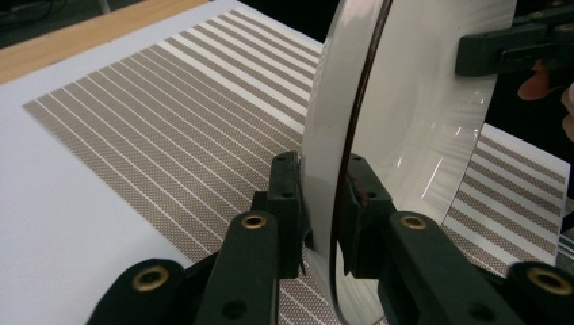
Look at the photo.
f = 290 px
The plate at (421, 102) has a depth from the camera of 0.180 m.
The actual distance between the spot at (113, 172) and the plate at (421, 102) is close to 0.239 m.
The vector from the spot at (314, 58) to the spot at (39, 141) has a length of 0.297 m.
